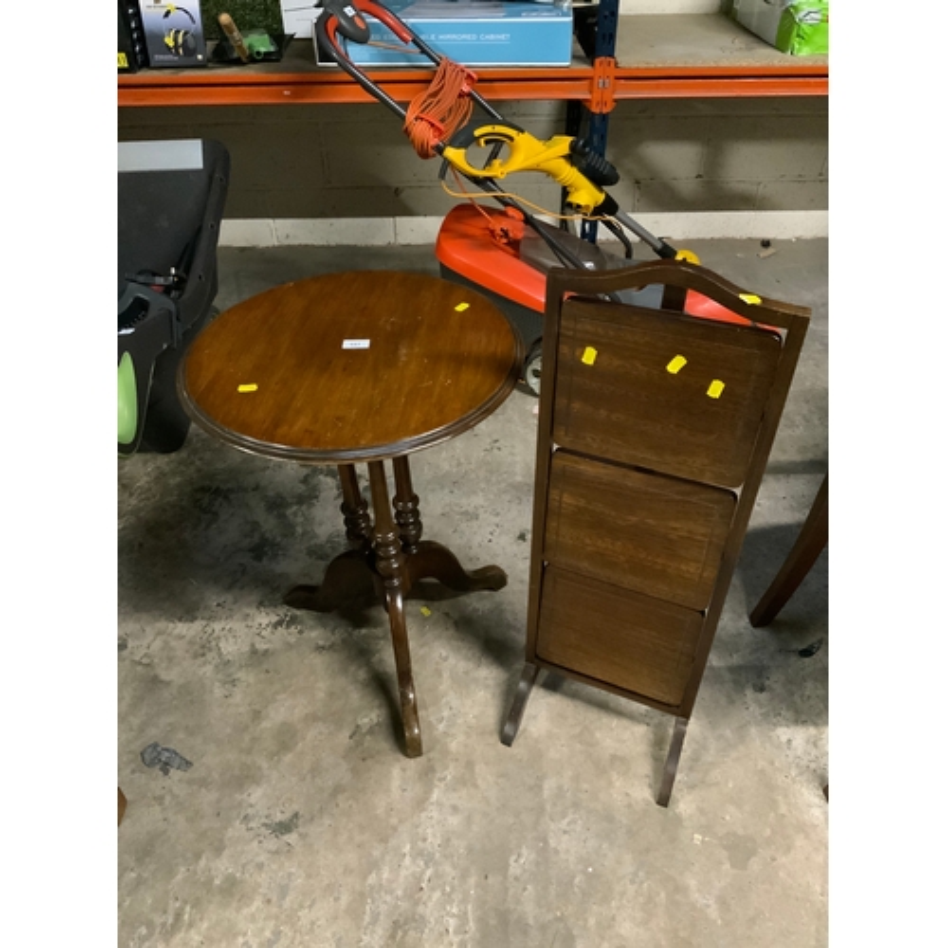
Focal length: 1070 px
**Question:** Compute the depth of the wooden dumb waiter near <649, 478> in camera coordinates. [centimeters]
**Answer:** 166.4 centimeters

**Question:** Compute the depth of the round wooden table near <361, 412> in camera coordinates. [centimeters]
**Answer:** 171.0 centimeters

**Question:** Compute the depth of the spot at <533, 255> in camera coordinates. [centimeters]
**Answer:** 256.5 centimeters

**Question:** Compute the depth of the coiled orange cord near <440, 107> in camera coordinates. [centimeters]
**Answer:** 242.1 centimeters

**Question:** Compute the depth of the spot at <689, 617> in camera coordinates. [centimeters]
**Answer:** 178.1 centimeters

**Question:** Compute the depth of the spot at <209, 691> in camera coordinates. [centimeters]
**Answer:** 210.2 centimeters

